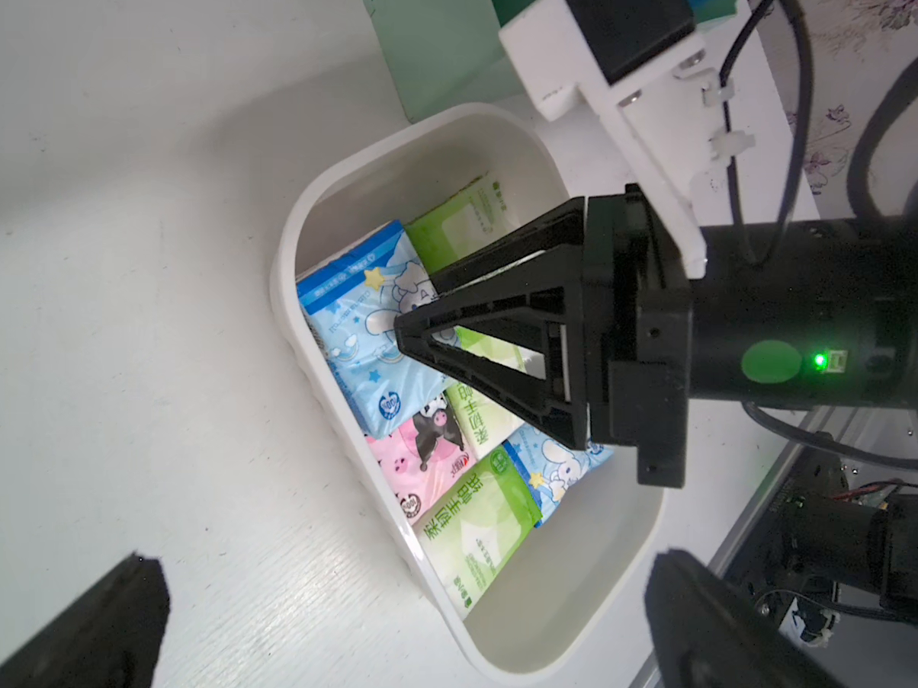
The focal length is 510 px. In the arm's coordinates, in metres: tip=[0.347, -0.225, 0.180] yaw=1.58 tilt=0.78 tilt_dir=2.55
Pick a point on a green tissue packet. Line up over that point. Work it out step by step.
Green tissue packet: pixel (473, 529)
Where the gripper would land: (232, 449)
Error right in the picture ≈ 0.114 m
Error up in the picture ≈ -0.041 m
Picture right, in the arm's axes = (cos(yaw), sin(yaw)) = (cos(1.58), sin(1.58)) = (-0.009, 1.000)
Picture up, in the arm's axes = (-sin(yaw), cos(yaw)) = (-1.000, -0.009)
Move = error right × picture right + error up × picture up = 0.114 × (-0.009, 1.000) + (-0.041) × (-1.000, -0.009) = (0.040, 0.114) m
Target = tip + move = (0.347, -0.225) + (0.040, 0.114) = (0.387, -0.111) m
Distance to move = √(0.040² + 0.114²) = 0.121 m
Lined up before moving (within 0.02 m)? 0.121 ≥ 0.02, so no
